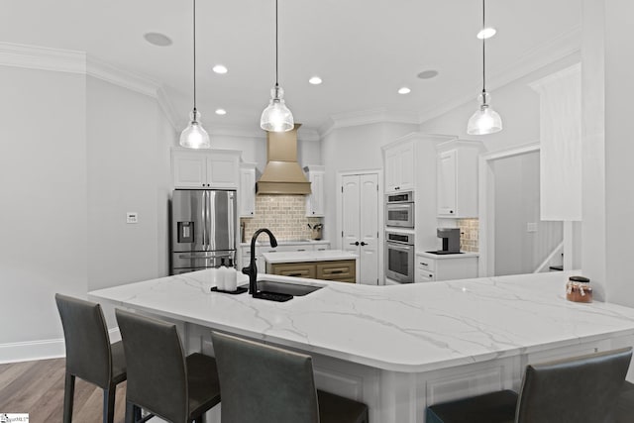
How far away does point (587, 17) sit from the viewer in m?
1.72

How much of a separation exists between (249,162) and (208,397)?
16.2 feet

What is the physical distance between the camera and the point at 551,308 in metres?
1.59

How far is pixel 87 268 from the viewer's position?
11.0 feet

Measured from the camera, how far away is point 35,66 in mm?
3199

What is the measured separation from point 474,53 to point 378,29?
3.62 ft

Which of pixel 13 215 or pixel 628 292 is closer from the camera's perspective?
pixel 628 292

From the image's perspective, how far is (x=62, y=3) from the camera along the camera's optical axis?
8.25ft

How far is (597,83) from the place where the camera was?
168 cm

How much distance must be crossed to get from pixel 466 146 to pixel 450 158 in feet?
0.76

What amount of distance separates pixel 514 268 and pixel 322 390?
4.33 metres

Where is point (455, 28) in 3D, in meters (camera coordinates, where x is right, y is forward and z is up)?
(1.18, 2.88, 1.56)

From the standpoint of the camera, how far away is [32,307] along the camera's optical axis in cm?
320

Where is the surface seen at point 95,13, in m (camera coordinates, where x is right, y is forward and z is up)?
(-1.73, 2.64, 1.54)

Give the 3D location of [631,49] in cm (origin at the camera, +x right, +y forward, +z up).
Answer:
(151, 163, 78)

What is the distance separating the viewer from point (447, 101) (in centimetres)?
468

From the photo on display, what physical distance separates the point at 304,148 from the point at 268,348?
5.58 meters

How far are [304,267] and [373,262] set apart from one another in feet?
5.85

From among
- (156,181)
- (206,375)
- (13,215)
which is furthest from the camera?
(156,181)

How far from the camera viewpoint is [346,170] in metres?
5.56

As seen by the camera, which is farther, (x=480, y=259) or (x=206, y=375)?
(x=480, y=259)

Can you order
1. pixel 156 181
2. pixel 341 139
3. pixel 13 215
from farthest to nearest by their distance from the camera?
pixel 341 139 → pixel 156 181 → pixel 13 215
